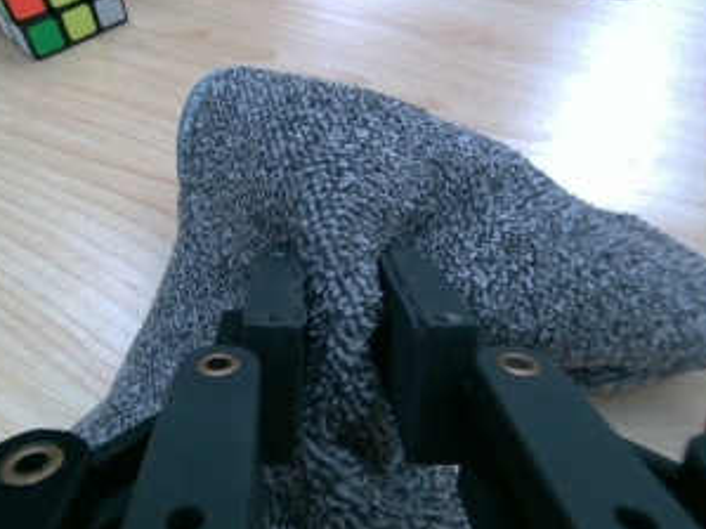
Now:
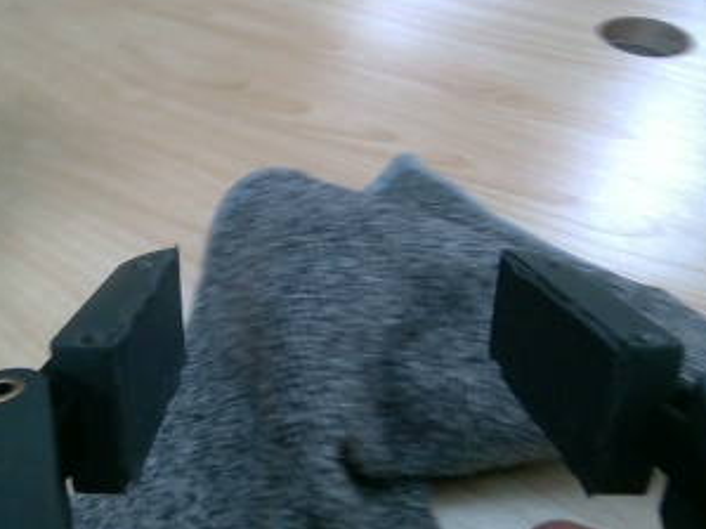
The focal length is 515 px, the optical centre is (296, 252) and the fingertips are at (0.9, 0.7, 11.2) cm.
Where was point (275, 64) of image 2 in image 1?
[238, 13]
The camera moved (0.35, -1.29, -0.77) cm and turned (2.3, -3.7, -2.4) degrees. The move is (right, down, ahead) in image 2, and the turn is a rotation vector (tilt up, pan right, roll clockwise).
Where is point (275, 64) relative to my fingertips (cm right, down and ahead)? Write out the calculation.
In image 1: (238, 13)
Lens distortion: small
Corrected for the turn = (238, 13) rotated by (-2.3, 3.7, 2.4) degrees = (282, 37)
Disparity in y = 37 − 64 = -27 px
Pixels from centre = 37 − 252 = -215 px
Depth = (focal length × move down − pixels from centre × move ahead) / disparity = (515 × (-1.29) − (-215) × (-0.77)) / (-27) = (-664.35 − 165.55) / (-27) = -829.9 / (-27) = 30.7 cm
Right of the camera = (x − centre x) × depth / focal length = (275 − 296) × 30.7 / 515 = -1.3 cm
Down from the camera = (y − centre y) × depth / focal length = (64 − 252) × 30.7 / 515 = -11.2 cm
Offset = (right, down, depth) − fingertips = (-1.3, -11.2, 30.7) − (0.9, 0.7, 11.2) = (-2.2, -11.9, 19.5) cm
Between the fingers? no
